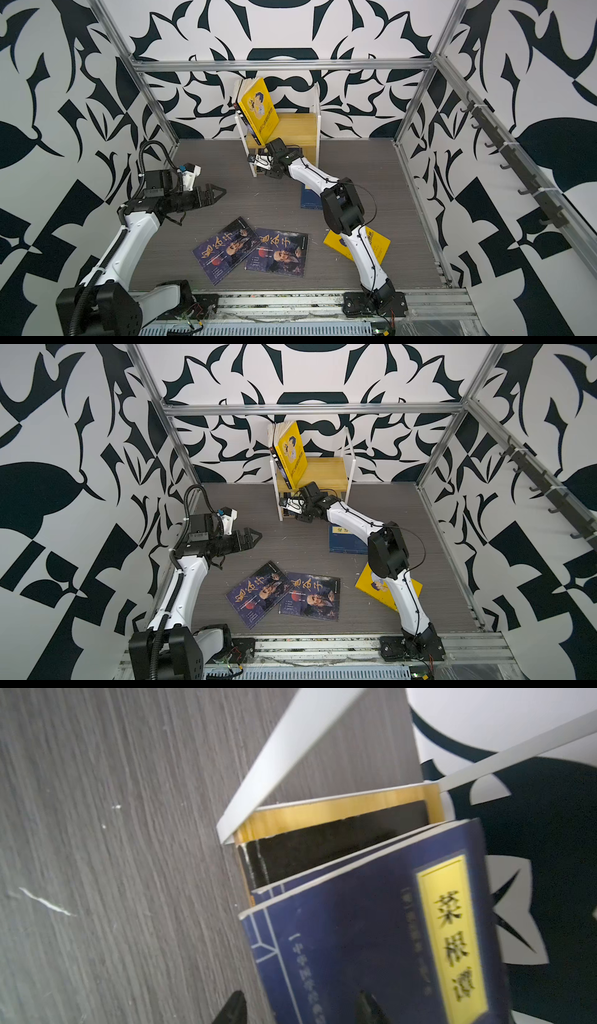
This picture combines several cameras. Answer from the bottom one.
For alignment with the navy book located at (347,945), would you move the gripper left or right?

right

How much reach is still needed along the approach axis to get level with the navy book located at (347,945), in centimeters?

1.9 centimeters

